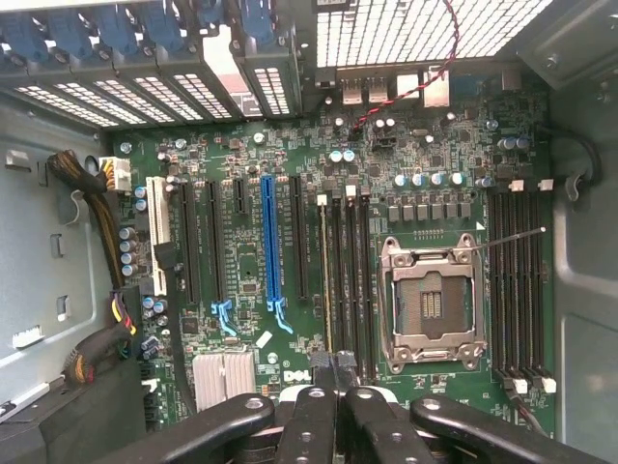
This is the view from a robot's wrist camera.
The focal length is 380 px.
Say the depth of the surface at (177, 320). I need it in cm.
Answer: roughly 28.3 cm
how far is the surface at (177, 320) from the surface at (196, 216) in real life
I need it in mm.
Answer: roughly 79 mm
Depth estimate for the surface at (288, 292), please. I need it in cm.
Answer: roughly 28.7 cm
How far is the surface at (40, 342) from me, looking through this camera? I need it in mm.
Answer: roughly 211 mm
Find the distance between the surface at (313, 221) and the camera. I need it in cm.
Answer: roughly 28.4 cm
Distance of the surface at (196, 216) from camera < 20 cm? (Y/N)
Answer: N
